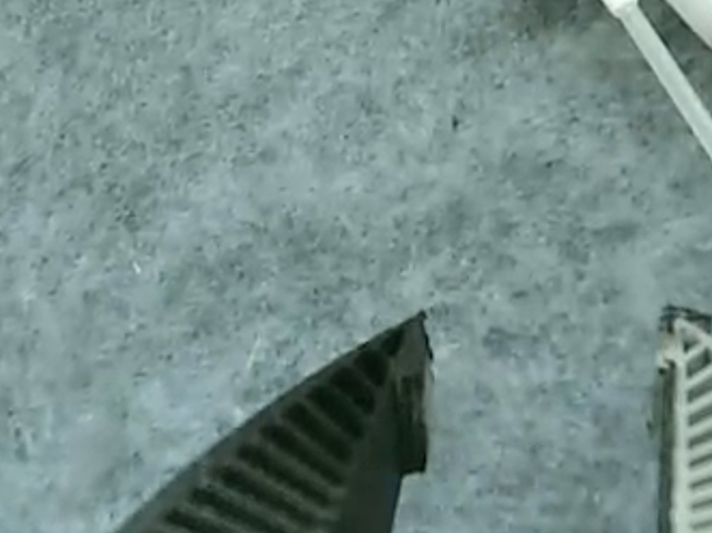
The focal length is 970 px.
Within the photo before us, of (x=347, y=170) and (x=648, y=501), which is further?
(x=347, y=170)

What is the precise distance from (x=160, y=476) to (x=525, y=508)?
0.062 metres

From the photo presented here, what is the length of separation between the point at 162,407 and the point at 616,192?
0.274 feet

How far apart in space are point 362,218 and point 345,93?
21 mm

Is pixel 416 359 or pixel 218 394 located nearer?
pixel 416 359

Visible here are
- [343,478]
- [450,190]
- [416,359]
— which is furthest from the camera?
[450,190]

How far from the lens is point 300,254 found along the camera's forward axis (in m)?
0.161

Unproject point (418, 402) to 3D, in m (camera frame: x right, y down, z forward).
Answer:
(0.008, 0.017, 0.123)

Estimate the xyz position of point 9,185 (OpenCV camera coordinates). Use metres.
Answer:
(-0.064, -0.015, 0.189)

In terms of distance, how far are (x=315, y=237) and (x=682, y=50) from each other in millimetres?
65

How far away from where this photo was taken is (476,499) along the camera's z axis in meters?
0.144

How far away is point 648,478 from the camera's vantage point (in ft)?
0.440

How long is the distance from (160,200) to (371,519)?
0.082 meters

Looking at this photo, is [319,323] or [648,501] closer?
[648,501]

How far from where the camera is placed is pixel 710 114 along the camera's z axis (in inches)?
5.28

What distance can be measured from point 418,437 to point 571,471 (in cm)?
2.8

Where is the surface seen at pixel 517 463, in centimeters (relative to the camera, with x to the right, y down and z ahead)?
(2.4, 2.9, 14.2)

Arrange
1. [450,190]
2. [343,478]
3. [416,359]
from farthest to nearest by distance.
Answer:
[450,190]
[416,359]
[343,478]

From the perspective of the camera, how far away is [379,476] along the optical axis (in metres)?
0.116

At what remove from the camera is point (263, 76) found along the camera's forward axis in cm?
16.7

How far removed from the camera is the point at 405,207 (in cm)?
15.3

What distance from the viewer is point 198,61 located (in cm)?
17.3

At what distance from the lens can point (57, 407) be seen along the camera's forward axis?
7.02 inches
